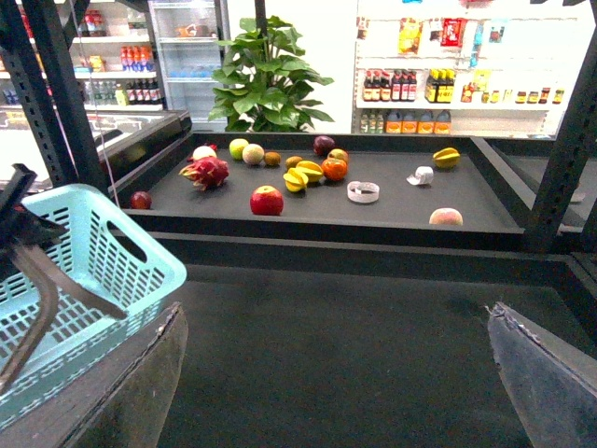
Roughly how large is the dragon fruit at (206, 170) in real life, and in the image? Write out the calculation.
Actual span ~ 11.3 cm
Endpoints: (194, 161), (222, 183)
Span in pixels = sqrt((222 - 194)**2 + (183 - 161)**2) = 36 px
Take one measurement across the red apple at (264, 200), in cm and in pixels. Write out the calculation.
Actual span ~ 9.1 cm
Endpoints: (250, 200), (283, 200)
Span in pixels = 283 - 250 = 33 px
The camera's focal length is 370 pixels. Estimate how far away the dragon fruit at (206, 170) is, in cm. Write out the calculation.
Depth = focal length * actual span / span in pixels = 370 * 11.3 / 36 = 116.1 cm
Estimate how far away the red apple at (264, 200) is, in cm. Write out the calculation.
Depth = focal length * actual span / span in pixels = 370 * 9.1 / 33 = 102.0 cm
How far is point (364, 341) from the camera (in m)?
0.667
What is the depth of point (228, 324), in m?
0.708
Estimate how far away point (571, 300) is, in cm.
71.4
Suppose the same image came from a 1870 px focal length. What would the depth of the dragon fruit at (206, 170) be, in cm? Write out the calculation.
Depth = focal length * actual span / span in pixels = 1870 * 11.3 / 36 = 587.0 cm
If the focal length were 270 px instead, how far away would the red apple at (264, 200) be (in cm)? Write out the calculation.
Depth = focal length * actual span / span in pixels = 270 * 9.1 / 33 = 74.5 cm
